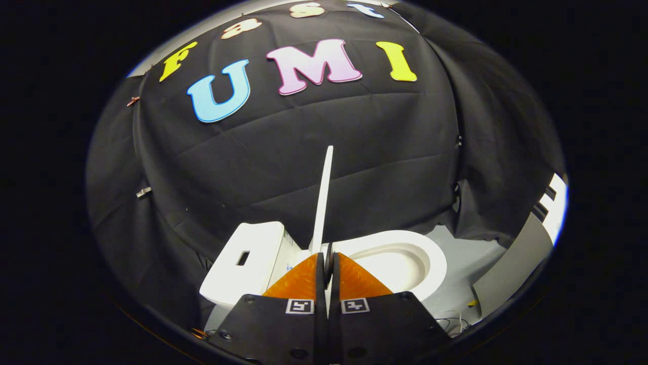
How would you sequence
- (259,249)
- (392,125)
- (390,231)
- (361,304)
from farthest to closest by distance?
(392,125) > (390,231) > (259,249) > (361,304)

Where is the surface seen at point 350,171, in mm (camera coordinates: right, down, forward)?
(99, -91, 745)

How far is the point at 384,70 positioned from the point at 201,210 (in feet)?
4.015

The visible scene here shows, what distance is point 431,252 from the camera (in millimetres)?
437

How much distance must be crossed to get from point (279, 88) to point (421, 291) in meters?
0.964

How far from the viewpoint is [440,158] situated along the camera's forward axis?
0.785 metres

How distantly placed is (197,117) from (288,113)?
1.447 ft

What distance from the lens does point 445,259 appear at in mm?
386

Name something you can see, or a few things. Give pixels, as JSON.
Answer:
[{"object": "grey floor", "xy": [471, 258]}, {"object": "toilet lid", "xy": [324, 197]}, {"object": "pale slanted panel", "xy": [511, 263]}]

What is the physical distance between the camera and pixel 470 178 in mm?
762

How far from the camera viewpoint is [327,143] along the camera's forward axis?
2.230ft

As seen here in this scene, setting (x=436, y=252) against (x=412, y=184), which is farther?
(x=412, y=184)

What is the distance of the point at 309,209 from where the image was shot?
0.795 m

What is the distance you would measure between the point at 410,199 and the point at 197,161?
44.85 inches

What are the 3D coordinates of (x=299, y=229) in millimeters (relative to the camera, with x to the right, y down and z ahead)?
(-151, 245, 838)

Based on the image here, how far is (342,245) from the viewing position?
1.945 feet

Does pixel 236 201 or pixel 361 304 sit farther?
pixel 236 201

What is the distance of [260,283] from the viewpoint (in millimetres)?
297
